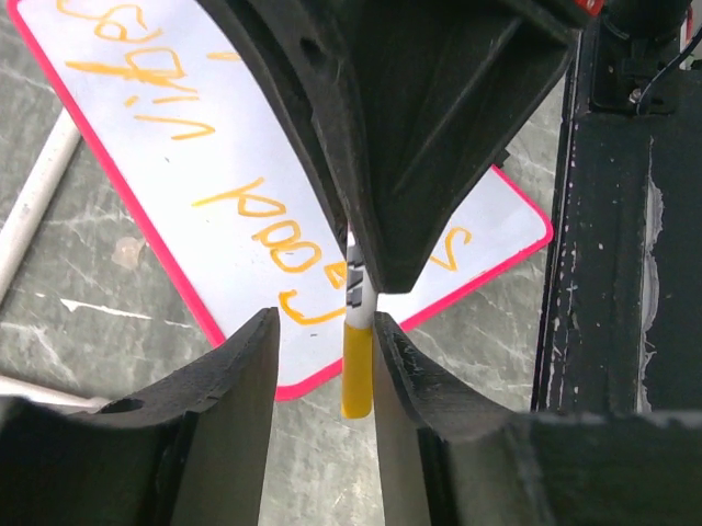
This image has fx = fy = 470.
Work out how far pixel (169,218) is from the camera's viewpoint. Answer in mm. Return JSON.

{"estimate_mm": 256}

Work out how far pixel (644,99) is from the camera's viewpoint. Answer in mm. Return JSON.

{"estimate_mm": 411}

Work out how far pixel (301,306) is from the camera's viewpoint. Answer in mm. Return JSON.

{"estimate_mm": 250}

